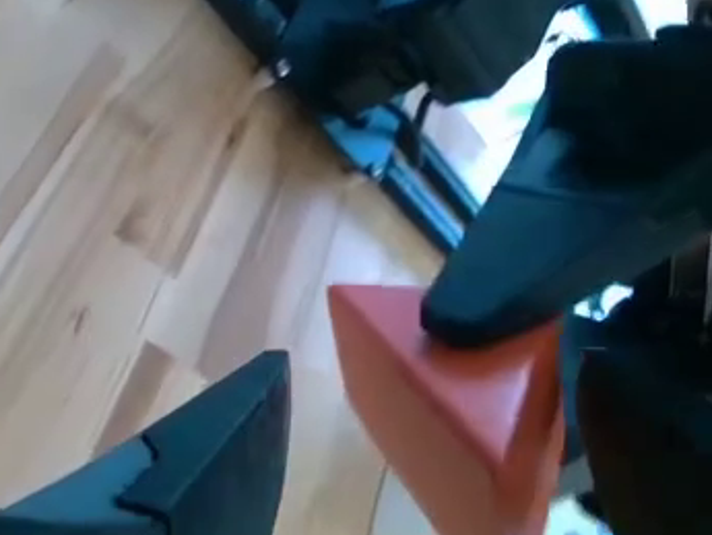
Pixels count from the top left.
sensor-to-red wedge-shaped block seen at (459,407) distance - 8.3 centimeters.
